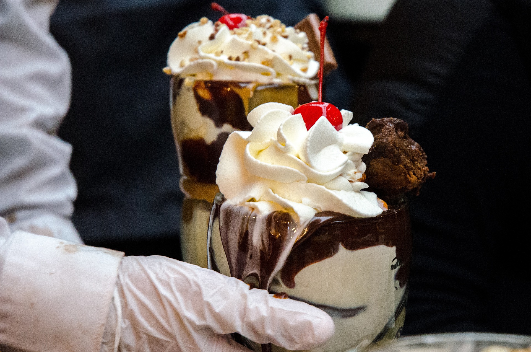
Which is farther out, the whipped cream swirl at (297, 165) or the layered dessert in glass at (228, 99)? The layered dessert in glass
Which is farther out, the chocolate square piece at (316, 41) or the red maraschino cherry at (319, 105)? The chocolate square piece
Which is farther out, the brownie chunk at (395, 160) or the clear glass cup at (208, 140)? The clear glass cup
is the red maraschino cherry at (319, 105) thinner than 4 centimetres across Yes
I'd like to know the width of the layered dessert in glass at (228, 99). 8 centimetres
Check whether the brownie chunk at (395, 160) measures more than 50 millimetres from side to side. No
